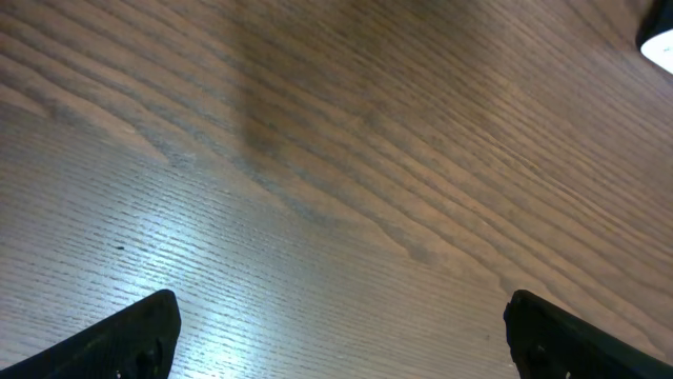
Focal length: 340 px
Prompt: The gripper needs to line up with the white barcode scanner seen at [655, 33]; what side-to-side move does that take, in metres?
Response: 0.214 m to the right

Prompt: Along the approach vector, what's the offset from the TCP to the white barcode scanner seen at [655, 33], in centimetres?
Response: 18.2 cm

